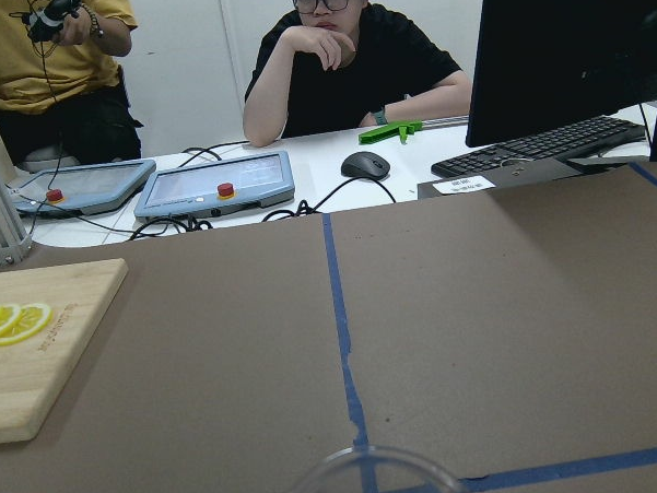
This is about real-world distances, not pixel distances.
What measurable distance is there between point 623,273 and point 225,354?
368 mm

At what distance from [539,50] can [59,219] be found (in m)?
0.89

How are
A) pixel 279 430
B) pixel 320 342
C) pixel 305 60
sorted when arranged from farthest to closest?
pixel 305 60 > pixel 320 342 > pixel 279 430

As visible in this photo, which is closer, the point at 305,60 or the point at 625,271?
the point at 625,271

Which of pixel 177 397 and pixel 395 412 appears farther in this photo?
pixel 177 397

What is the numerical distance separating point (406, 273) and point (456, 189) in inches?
11.11

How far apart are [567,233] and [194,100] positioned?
218.4 centimetres

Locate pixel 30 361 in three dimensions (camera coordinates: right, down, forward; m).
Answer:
(-0.252, 0.097, 0.425)

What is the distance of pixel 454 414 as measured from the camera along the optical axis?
1.141 feet

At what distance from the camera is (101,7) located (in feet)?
5.00

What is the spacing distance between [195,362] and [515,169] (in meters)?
0.58

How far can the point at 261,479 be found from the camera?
321 millimetres

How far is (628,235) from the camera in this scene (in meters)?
0.52

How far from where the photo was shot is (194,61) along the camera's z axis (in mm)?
2331

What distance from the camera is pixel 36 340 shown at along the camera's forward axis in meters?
0.45

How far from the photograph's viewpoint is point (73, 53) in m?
1.52

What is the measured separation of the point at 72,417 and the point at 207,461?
126mm

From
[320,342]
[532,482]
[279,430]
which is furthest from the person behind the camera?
[320,342]

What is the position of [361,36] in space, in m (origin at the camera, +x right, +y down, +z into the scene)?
(0.082, -0.524, 1.262)

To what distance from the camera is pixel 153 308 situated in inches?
19.87

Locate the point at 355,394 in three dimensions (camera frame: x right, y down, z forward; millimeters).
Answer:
(20, 110, 375)

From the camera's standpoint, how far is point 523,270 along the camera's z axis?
19.22 inches

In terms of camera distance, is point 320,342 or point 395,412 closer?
point 395,412
